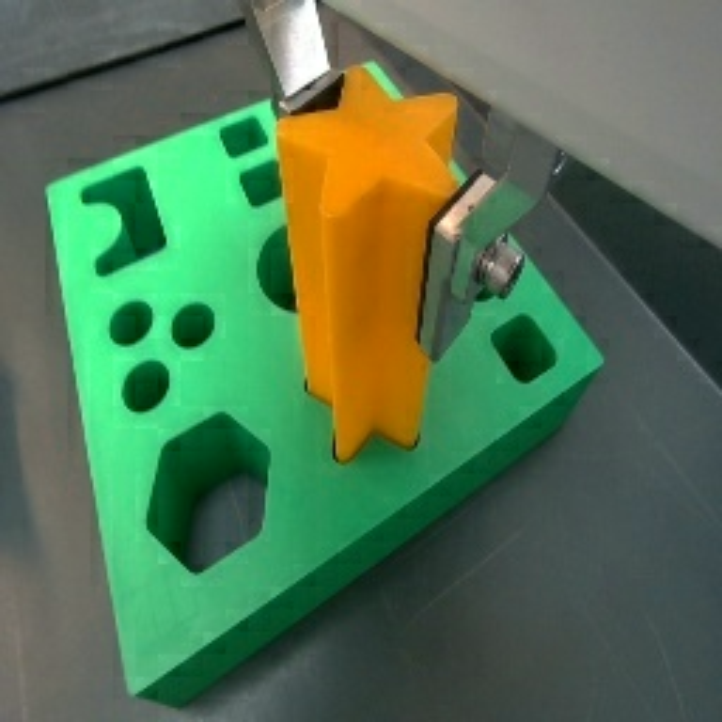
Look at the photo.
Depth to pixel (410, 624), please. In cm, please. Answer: Approx. 21.1 cm.
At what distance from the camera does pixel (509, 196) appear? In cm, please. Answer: Approx. 9.6 cm.
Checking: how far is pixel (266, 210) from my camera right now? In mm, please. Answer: Approx. 258 mm.
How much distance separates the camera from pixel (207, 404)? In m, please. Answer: Approx. 0.202 m.
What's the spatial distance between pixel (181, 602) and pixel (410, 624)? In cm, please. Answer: Approx. 10.6 cm.
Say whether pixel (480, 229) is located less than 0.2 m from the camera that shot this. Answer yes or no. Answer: Yes.
